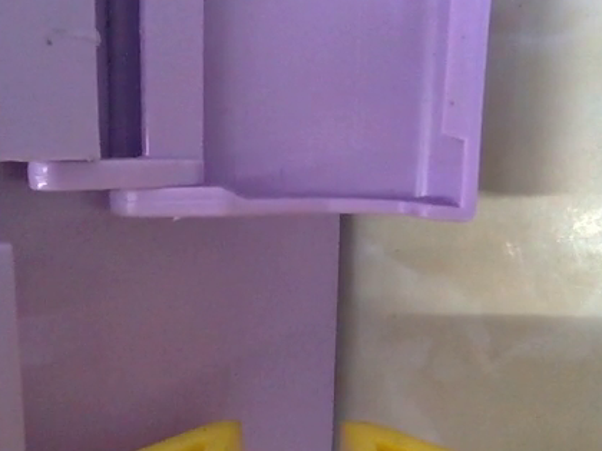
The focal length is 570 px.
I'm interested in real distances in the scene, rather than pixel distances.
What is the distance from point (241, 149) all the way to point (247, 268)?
0.074 feet

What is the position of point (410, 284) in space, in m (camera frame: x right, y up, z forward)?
(0.021, -0.011, 0.107)

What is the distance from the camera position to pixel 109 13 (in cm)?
6.5

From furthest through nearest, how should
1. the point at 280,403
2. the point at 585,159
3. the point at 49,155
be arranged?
1. the point at 280,403
2. the point at 585,159
3. the point at 49,155

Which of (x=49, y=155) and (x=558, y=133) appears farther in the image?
(x=558, y=133)

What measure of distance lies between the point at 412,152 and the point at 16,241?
0.058 metres

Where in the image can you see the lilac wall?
(188, 331)

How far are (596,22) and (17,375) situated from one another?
3.45 inches

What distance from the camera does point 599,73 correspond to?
0.259ft

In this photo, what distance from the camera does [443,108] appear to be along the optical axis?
0.085 meters

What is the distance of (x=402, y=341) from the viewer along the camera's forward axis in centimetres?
11.0

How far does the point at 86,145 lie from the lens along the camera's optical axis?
6.0 centimetres

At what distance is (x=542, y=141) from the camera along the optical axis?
8.6 cm

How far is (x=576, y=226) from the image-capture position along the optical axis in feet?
0.274

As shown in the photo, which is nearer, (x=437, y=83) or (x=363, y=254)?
(x=437, y=83)

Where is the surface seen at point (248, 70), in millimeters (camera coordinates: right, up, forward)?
(-7, 21, 77)

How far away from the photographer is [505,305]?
0.093m

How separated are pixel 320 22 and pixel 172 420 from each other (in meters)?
0.063
